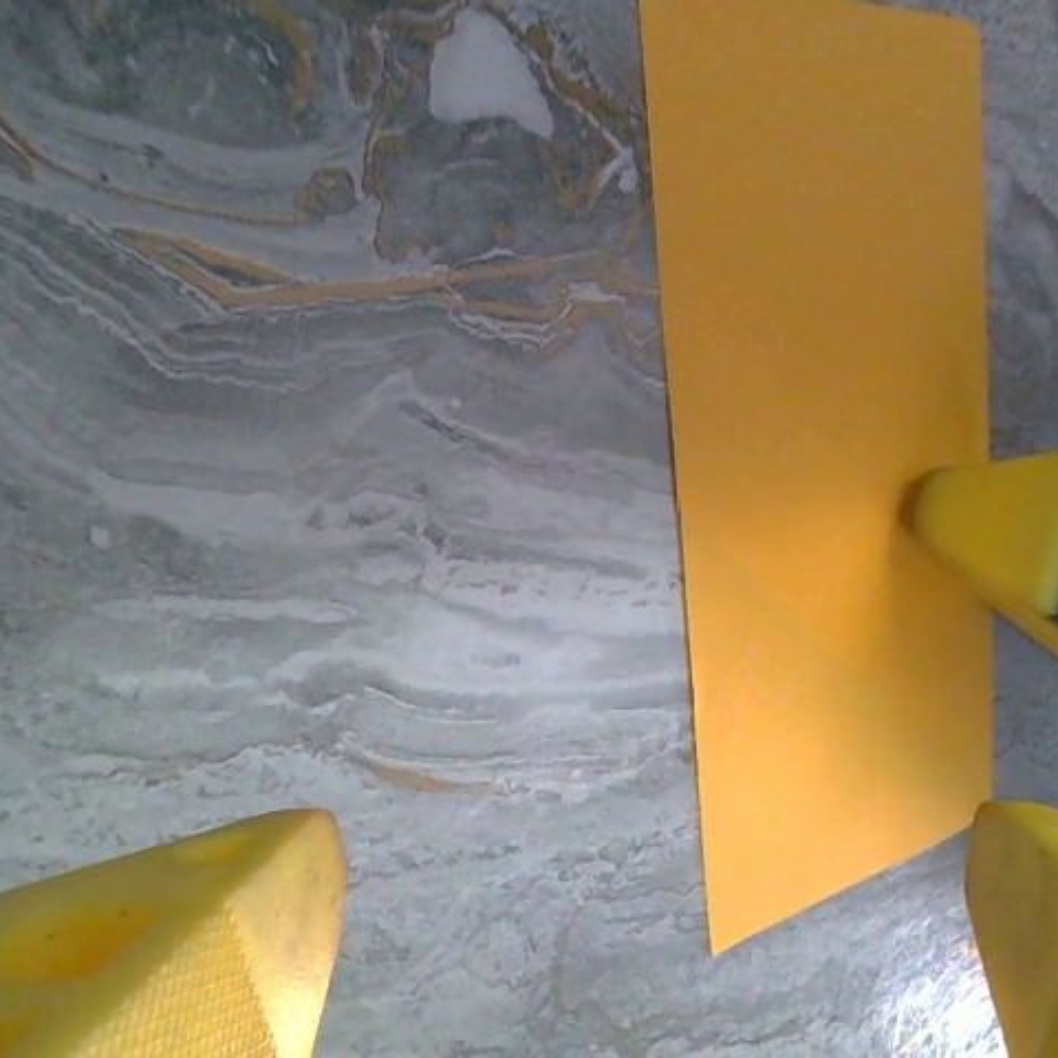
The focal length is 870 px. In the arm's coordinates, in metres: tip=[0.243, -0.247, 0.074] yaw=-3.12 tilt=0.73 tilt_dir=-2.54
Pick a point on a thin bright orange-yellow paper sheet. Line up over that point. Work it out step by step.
Thin bright orange-yellow paper sheet: at (812, 122)
Going straight down, the gripper lands at: (430, 722)
Error right in the picture ≈ 0.082 m
Error up in the picture ≈ 0.112 m
Picture right, in the arm's axes = (cos(yaw), sin(yaw)) = (cos(-3.12), sin(-3.12)) = (-1.000, -0.022)
Picture up, in the arm's axes = (-sin(yaw), cos(yaw)) = (0.022, -1.000)
Move = error right · picture right + error up · picture up = 0.082 · (-1.000, -0.022) + 0.112 · (0.022, -1.000) = (-0.080, -0.114) m
New position = tip + move = (0.243, -0.247) + (-0.080, -0.114) = (0.163, -0.361) m
Distance to move = √((-0.080)² + (-0.114)²) = 0.139 m
Lined up before moving (within 0.02 m)? 0.139 ≥ 0.02, so no
